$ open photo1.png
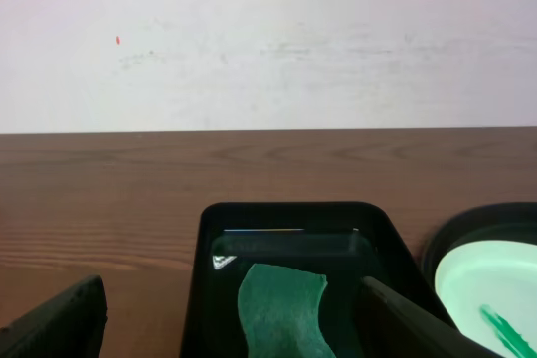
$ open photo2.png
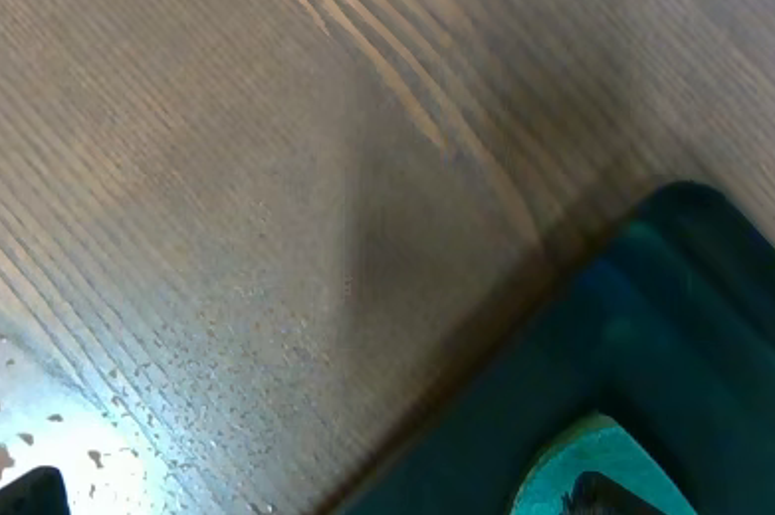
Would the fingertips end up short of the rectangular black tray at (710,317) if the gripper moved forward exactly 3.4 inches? yes
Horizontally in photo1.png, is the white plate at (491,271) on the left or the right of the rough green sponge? right
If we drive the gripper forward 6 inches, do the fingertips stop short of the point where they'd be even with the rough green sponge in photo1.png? no
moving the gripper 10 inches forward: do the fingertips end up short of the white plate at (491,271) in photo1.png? no
